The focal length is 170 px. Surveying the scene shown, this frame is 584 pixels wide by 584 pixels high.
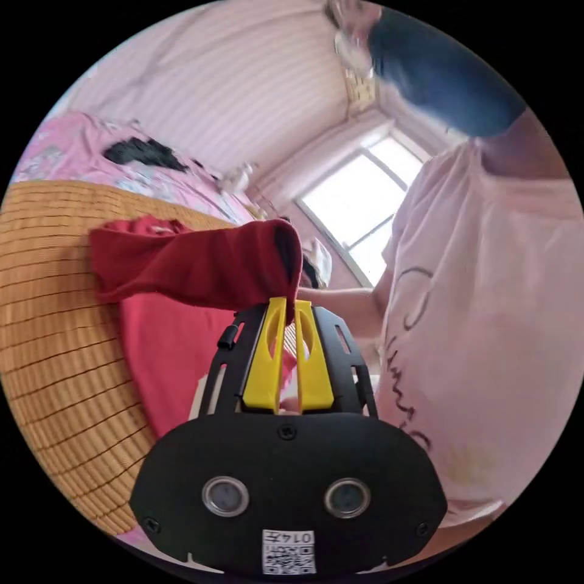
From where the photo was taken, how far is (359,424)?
0.046 meters

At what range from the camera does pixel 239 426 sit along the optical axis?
0.046 meters

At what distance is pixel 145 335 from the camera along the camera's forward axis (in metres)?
0.266

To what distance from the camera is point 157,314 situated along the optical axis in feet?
1.020

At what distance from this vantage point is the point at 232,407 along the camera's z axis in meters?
0.056

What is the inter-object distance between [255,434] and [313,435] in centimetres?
1.9

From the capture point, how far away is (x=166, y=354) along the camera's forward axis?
28.5cm

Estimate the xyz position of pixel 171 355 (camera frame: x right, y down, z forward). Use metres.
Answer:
(-0.257, 0.122, 0.293)

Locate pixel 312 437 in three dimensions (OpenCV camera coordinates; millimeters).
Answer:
(6, 44, 44)

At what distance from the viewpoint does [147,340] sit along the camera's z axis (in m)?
0.264

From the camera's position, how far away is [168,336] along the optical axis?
0.310 metres

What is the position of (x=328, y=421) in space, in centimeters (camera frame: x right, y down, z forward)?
(1.2, 4.2, 4.8)

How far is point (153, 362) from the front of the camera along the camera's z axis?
0.252 metres
